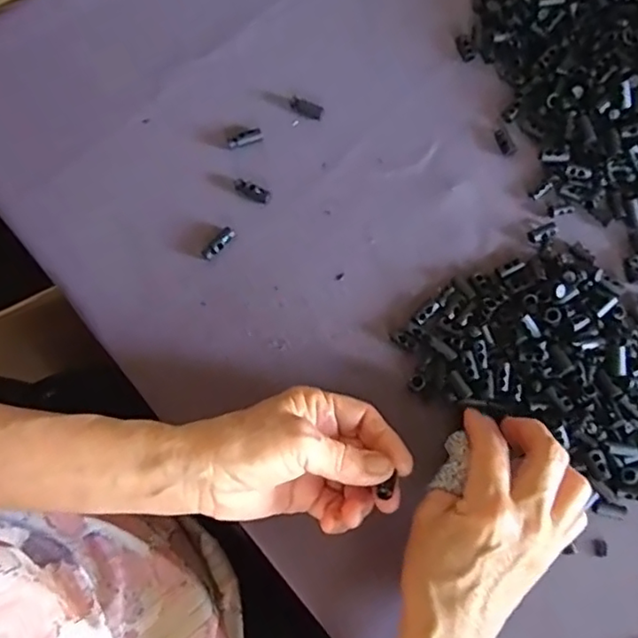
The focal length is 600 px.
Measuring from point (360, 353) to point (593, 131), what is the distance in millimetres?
218

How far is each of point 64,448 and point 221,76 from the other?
27.9 cm

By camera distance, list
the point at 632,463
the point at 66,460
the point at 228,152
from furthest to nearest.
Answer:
1. the point at 228,152
2. the point at 632,463
3. the point at 66,460

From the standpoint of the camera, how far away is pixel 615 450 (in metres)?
0.360

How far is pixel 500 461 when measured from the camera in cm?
31.7

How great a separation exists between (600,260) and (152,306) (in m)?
0.297

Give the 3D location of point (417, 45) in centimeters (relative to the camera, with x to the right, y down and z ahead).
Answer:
(7.3, -20.1, 44.0)

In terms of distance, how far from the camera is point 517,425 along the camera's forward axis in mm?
351

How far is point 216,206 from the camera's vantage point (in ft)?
1.349

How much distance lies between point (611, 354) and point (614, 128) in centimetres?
15.4

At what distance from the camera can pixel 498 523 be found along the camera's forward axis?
297 millimetres

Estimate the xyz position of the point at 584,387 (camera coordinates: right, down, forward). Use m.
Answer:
(0.162, 0.042, 0.363)

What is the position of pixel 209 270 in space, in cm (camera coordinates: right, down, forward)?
(-7.2, -3.2, 39.9)

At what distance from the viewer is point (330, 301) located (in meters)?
0.396

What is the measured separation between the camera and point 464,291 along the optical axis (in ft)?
1.279

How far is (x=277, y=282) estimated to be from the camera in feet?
1.313

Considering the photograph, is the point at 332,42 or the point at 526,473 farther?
the point at 332,42

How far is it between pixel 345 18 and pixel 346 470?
0.328 meters

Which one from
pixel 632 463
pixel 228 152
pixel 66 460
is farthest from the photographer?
pixel 228 152

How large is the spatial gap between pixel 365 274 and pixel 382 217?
1.69 inches

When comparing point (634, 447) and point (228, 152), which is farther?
point (228, 152)

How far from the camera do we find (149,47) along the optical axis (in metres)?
0.436

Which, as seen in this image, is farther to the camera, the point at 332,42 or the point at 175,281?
the point at 332,42
